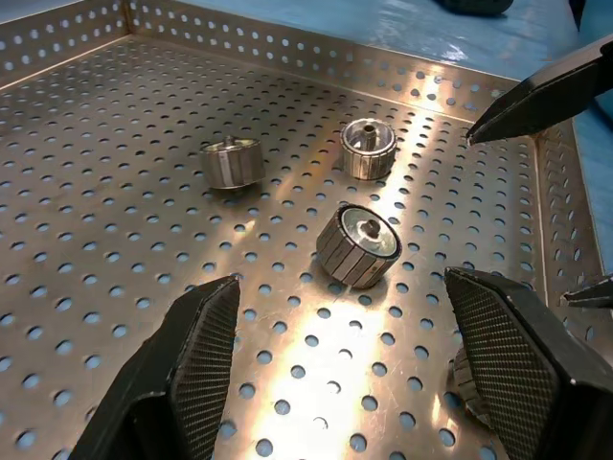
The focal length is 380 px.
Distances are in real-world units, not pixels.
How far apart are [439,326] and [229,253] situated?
107mm

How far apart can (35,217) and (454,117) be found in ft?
0.996

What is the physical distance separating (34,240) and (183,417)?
0.570ft

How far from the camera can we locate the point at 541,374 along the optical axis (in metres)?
0.065

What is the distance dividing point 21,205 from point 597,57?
277 mm

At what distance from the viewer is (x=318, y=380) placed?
0.494 feet

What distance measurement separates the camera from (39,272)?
177 millimetres

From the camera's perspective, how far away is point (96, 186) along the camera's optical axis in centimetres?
22.1

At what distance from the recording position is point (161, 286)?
0.579 ft

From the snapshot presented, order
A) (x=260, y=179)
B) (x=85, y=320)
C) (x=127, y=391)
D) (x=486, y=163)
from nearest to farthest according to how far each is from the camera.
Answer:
1. (x=127, y=391)
2. (x=85, y=320)
3. (x=260, y=179)
4. (x=486, y=163)

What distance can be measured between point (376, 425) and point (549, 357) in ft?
0.305

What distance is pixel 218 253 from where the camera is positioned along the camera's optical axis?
0.634 feet

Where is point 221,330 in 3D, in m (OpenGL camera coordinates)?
(-0.021, -0.024, -0.091)

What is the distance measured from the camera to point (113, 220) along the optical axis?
0.668 feet

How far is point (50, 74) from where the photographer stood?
0.312 meters

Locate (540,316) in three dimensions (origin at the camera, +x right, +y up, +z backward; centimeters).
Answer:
(4.5, -1.6, -7.3)

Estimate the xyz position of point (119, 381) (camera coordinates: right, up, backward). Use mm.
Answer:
(-33, -26, -65)

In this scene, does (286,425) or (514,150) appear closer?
(286,425)

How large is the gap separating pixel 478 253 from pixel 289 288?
4.21 inches

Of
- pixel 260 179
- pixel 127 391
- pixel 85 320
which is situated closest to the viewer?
pixel 127 391

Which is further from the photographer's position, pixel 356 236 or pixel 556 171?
pixel 556 171

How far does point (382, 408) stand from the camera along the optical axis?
0.145 m

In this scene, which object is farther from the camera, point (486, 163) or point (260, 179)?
point (486, 163)
